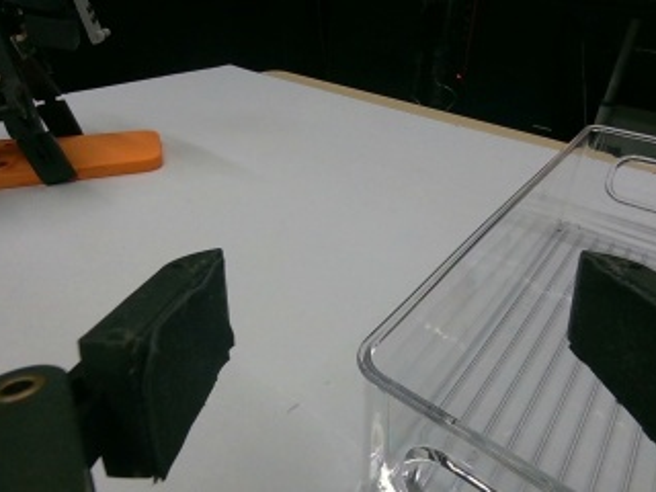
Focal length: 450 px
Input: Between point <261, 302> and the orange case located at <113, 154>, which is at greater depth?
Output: orange case located at <113, 154>
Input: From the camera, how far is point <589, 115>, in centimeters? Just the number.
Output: 164.2
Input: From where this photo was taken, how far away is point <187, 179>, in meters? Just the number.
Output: 0.374
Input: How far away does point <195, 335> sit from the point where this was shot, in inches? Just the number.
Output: 3.2
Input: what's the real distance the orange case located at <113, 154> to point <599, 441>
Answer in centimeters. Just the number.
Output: 39.2
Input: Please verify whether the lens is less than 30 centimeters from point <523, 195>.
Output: yep
